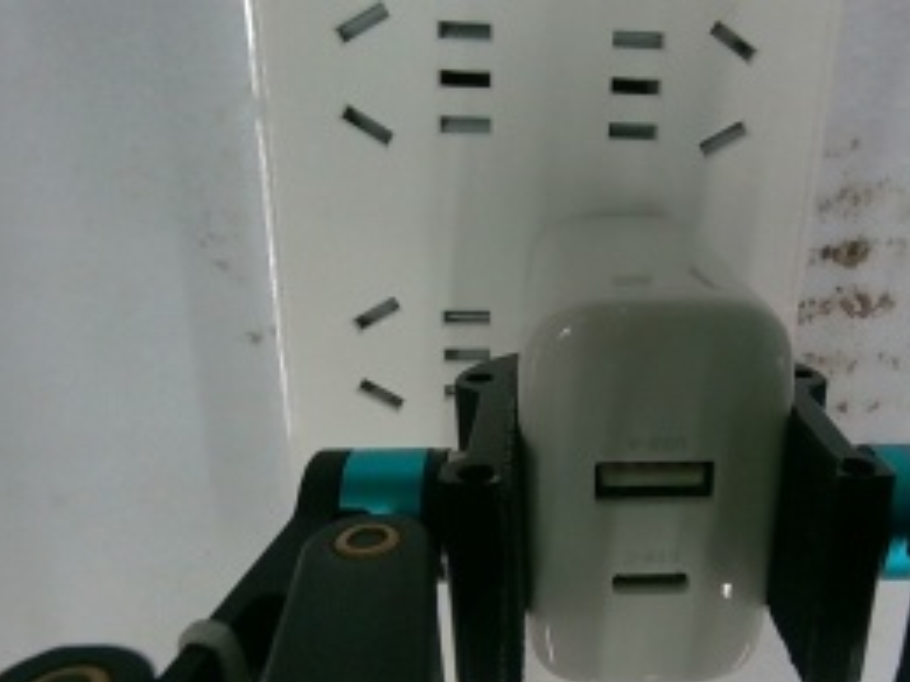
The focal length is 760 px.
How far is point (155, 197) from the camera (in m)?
0.138
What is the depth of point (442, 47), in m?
0.109
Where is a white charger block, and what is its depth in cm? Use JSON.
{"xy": [656, 358], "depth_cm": 8.5}
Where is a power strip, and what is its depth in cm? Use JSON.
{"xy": [481, 117], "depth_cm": 11.3}
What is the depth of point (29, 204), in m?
0.136
